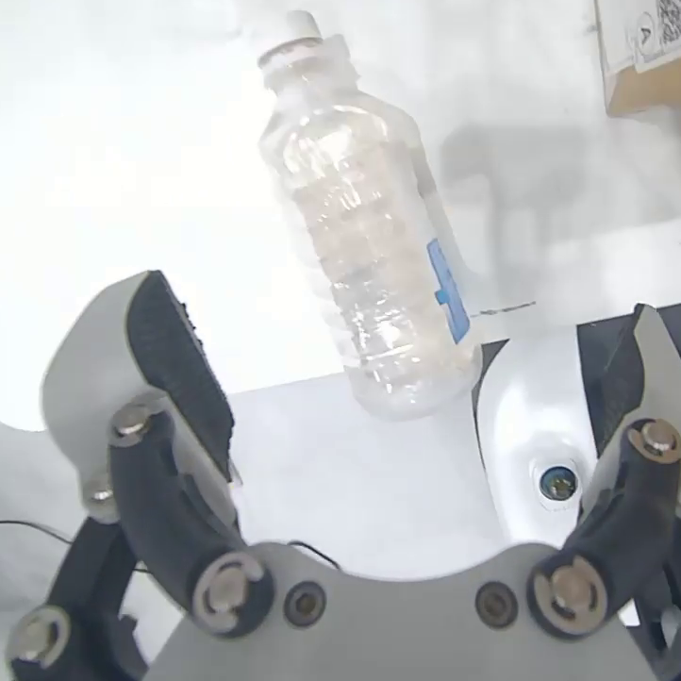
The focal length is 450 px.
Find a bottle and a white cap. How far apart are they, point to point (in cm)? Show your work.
Bottle: at (344, 156), depth ≈ 18.8 cm
White cap: at (298, 24), depth ≈ 17.9 cm
Gap in the image plane ≈ 5.5 cm
Depth gap = 18.8 - 17.9 = 0.9 cm
Distance = sqrt(gap in the image plane^2 + depth gap^2) = sqrt(5.5^2 + 0.9^2) = 5.6 cm
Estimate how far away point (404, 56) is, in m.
0.217
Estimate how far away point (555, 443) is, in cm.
56.3
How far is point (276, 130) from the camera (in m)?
0.187
